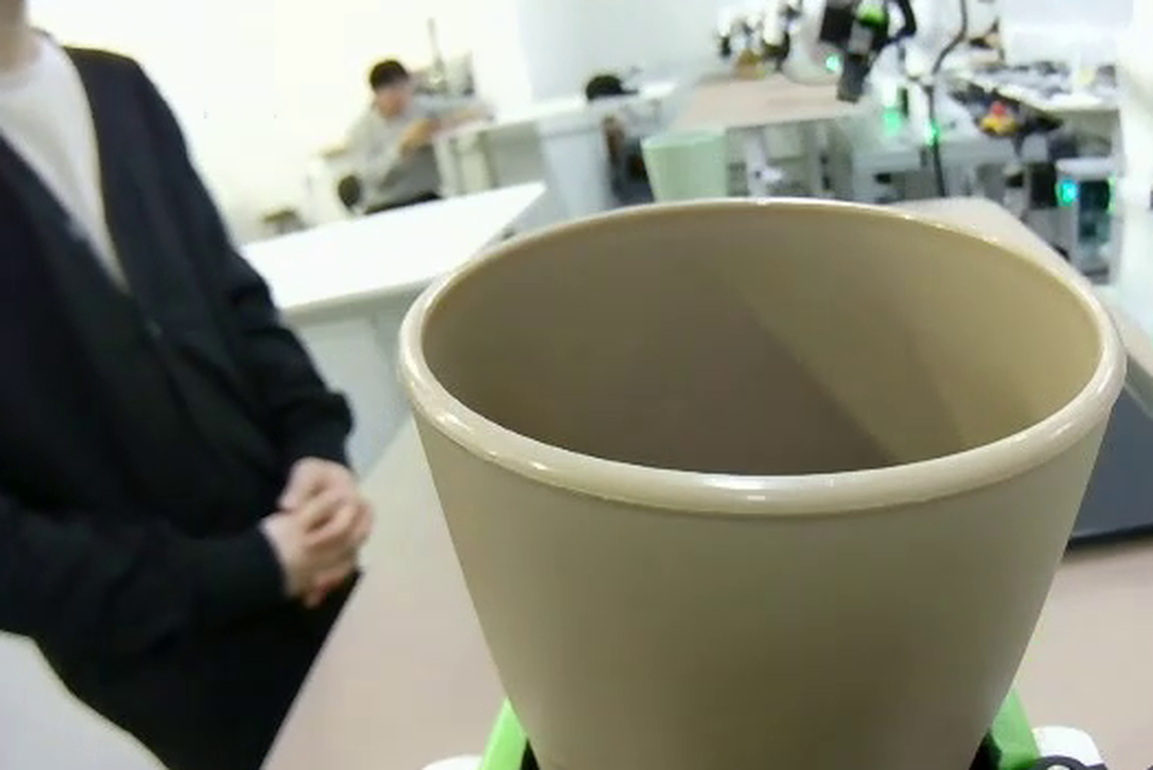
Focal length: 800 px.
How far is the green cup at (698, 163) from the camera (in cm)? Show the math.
Actual size ~ 8.4 cm
Opposite edges: (646, 169), (727, 161)
Apparent size = sqrt((727 - 646)**2 + (169 - 161)**2) = 81 px
Distance = focal length * actual size / apparent size = 800 * 8.4 / 81 = 83.0 cm
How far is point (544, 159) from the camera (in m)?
3.59
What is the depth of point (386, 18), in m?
3.46
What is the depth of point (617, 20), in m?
4.48
